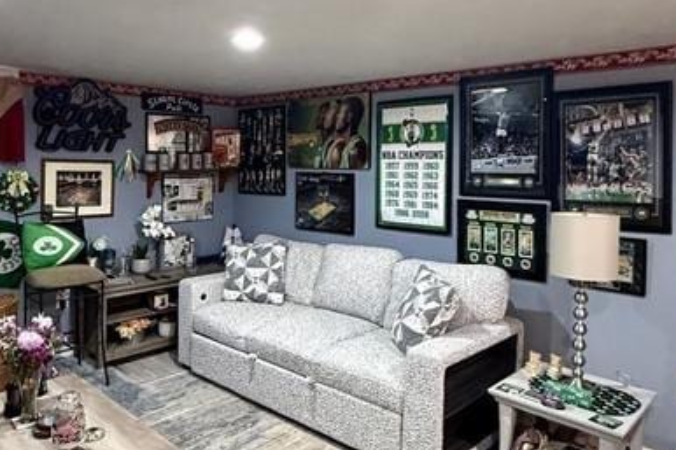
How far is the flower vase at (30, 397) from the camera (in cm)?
225.6
